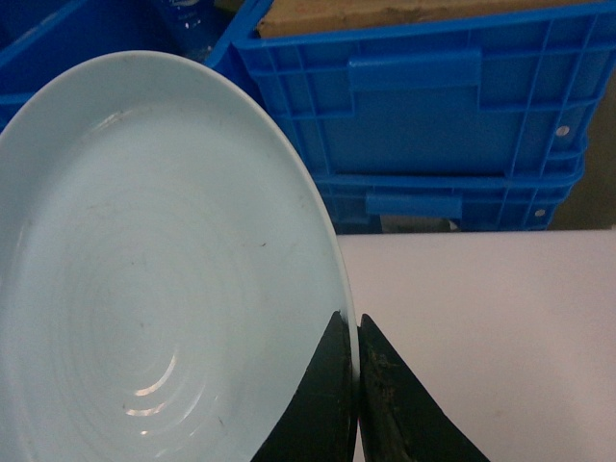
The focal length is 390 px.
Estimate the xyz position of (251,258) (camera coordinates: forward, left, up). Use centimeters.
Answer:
(11.8, 1.9, -0.5)

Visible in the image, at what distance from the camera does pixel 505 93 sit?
1.026ft

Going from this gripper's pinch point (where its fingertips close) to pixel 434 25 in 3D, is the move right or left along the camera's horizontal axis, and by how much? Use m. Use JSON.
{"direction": "right", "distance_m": 0.080}

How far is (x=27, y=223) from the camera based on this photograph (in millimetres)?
151

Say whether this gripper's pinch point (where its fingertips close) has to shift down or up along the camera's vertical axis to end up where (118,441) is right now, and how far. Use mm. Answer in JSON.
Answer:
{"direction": "down", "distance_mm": 46}

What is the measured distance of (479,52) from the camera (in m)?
0.280

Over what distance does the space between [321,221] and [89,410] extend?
0.379 ft

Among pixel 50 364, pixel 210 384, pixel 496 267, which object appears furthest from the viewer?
pixel 496 267

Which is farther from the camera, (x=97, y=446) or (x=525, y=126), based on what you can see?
(x=525, y=126)

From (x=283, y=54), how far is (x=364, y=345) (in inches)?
12.09

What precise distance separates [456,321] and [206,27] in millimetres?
581

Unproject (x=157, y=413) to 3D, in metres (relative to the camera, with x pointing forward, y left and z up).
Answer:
(0.128, 0.053, -0.058)

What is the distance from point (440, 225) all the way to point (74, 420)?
15.95 inches

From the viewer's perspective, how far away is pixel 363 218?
470 millimetres

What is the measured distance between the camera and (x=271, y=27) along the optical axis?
1.110 ft

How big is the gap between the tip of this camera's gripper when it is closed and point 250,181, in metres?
0.052

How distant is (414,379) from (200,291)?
7.6 cm

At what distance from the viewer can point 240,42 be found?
335 millimetres

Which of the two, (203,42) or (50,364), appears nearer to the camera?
(50,364)

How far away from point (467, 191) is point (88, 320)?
363 millimetres

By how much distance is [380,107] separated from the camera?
13.60 inches

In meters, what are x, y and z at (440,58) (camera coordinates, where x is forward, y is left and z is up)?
(0.289, -0.095, 0.139)

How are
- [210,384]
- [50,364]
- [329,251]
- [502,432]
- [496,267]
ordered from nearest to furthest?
[329,251]
[210,384]
[50,364]
[502,432]
[496,267]

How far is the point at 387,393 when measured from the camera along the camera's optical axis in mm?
71

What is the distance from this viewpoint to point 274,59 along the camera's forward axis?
0.331 metres

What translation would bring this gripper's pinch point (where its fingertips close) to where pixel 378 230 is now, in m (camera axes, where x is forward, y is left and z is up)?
(0.390, -0.072, 0.036)

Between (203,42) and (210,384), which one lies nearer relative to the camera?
(210,384)
